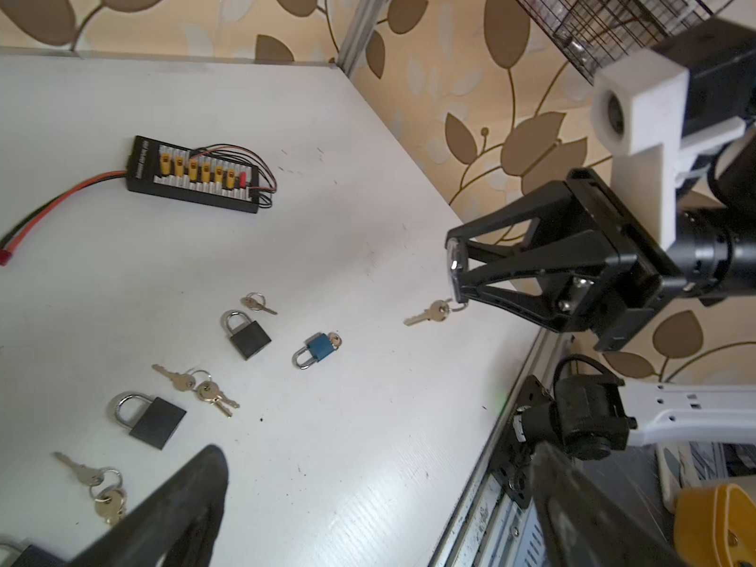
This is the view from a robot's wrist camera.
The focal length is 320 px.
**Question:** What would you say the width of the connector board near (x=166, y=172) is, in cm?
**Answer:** 5.9

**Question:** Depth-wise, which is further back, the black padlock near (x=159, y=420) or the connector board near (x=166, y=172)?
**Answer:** connector board

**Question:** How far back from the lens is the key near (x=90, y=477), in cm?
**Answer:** 24.0

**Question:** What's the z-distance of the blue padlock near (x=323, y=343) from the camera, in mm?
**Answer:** 380

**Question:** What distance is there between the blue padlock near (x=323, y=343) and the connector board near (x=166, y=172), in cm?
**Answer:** 26.5

